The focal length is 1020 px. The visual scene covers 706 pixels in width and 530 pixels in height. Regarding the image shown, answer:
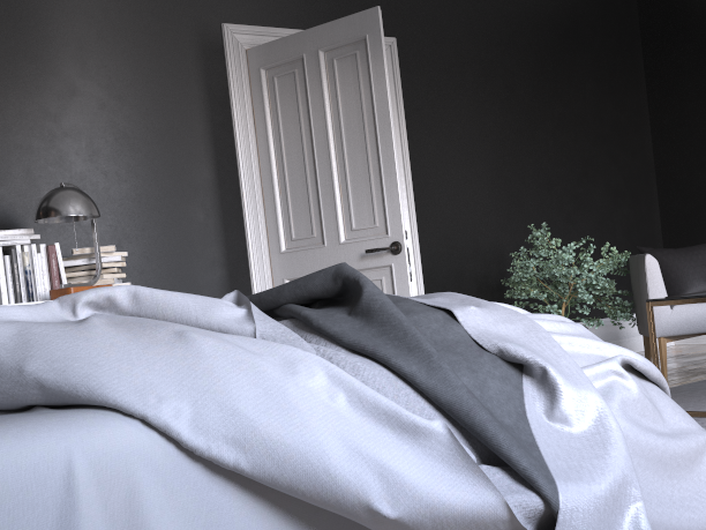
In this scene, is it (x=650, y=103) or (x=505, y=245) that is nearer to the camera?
(x=505, y=245)

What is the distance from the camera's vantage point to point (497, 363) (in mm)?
2290

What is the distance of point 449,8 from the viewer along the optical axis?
7.69m

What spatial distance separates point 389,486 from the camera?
196 centimetres

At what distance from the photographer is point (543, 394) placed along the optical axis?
7.37ft

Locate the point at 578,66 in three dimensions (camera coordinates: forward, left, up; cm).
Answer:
(849, -187, 164)

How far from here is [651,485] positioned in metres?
2.27

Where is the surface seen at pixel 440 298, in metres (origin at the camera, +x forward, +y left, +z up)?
(2.66, -0.23, -0.09)

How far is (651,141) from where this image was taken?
8975mm

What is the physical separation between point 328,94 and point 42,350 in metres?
4.45

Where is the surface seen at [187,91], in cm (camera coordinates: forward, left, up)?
(635, 101, 105)

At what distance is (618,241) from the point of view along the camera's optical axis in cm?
860

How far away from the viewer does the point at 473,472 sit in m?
1.98

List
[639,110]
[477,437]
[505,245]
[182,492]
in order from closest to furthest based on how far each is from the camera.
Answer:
[182,492] < [477,437] < [505,245] < [639,110]

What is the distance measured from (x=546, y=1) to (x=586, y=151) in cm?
125

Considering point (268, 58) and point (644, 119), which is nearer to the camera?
point (268, 58)

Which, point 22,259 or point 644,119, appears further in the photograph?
point 644,119

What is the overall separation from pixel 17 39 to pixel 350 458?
4.52 m

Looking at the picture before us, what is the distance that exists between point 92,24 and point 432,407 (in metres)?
4.56

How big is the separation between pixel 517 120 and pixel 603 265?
64.1 inches

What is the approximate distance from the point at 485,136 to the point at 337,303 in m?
5.46

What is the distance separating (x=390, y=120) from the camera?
593 cm

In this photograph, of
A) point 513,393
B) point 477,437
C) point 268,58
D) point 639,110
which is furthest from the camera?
point 639,110
